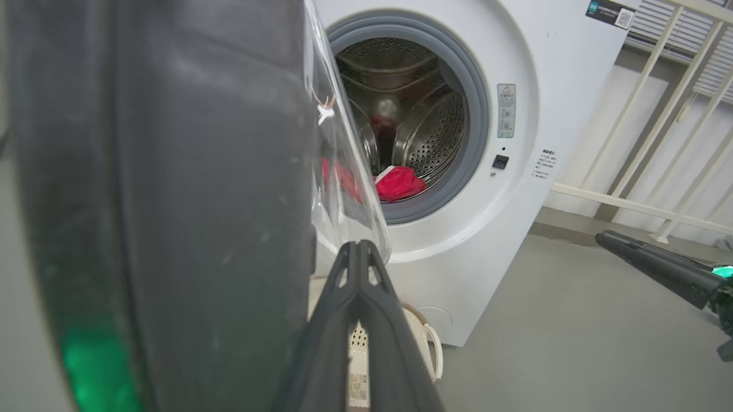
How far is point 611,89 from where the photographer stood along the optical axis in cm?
111.0

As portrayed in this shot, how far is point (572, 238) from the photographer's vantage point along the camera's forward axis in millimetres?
1258

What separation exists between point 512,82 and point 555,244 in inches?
42.11

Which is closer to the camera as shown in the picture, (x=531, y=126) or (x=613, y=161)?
(x=531, y=126)

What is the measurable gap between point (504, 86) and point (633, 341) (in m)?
0.860

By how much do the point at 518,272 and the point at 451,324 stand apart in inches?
19.77

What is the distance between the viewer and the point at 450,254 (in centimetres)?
51.7

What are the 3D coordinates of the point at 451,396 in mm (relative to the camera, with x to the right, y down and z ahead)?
(170, 383, 537)

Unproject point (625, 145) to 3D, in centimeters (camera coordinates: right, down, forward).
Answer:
(117.0, -24.4, 121.1)

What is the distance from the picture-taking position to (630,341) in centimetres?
74.5

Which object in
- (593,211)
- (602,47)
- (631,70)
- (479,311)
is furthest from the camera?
(593,211)

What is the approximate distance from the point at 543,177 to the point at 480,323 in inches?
17.88

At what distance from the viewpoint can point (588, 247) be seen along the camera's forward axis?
121.9 cm

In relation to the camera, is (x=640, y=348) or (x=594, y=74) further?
(x=640, y=348)

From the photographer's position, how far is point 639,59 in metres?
1.047

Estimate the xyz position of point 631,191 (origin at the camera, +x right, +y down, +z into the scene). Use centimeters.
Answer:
(127.5, -3.6, 128.9)

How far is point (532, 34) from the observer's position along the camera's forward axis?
0.361m

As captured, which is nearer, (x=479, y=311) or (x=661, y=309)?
(x=479, y=311)

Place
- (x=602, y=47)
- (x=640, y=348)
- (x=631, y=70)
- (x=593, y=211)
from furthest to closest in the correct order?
(x=593, y=211), (x=631, y=70), (x=640, y=348), (x=602, y=47)

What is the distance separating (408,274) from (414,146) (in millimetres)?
373

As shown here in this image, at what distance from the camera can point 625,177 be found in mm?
1265

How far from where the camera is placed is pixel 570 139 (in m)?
0.411

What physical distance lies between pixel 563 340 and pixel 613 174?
3.207 feet
